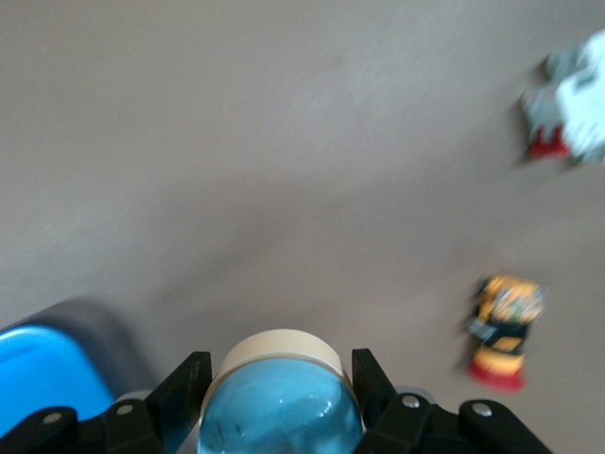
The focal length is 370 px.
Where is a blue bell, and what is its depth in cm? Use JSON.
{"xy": [281, 408], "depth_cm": 11.7}
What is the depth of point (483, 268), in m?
0.277
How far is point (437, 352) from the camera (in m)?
0.290
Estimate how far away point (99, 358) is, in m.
0.276
